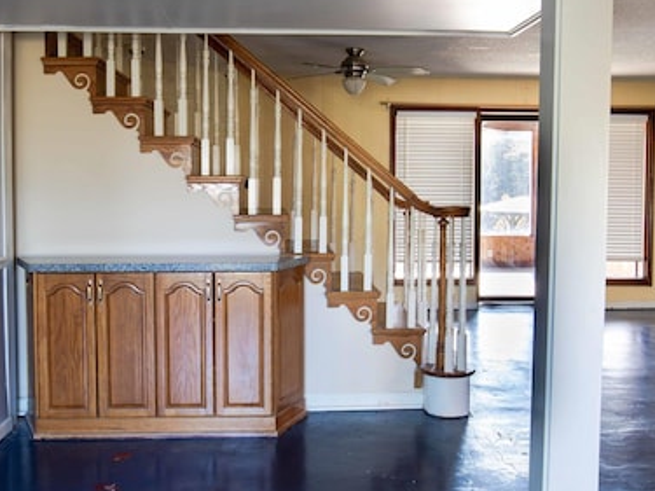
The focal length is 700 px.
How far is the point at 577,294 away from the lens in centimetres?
284

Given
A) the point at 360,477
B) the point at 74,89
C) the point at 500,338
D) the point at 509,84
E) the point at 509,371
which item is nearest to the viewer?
the point at 360,477

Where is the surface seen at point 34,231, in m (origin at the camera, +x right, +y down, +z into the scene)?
(-1.75, -0.09, 4.18)

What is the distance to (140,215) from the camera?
4.23 meters

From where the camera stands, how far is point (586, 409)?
2.91m

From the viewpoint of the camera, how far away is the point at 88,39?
4.07 meters

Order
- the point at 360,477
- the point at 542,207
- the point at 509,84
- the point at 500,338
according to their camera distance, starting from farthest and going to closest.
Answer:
the point at 509,84 > the point at 500,338 > the point at 360,477 > the point at 542,207

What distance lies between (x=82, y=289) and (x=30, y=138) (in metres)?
1.01

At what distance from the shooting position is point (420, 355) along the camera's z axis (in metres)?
4.46

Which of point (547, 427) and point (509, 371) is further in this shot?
point (509, 371)

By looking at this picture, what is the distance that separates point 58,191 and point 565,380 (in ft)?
9.85

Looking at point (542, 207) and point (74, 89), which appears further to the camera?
point (74, 89)

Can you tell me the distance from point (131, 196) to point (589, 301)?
2.67 m

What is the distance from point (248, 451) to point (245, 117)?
382 cm

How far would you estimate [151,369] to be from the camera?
153 inches

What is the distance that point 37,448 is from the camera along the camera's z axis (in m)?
3.77

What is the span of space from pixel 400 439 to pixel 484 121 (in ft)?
16.0

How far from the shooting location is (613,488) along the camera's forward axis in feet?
11.1

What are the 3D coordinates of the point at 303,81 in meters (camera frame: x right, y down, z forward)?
(-0.27, -1.77, 7.50)

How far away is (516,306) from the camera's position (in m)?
8.12

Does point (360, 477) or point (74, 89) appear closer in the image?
point (360, 477)

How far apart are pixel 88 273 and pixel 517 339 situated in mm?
4141

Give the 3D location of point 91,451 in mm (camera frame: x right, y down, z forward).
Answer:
(-1238, 1077, 3730)
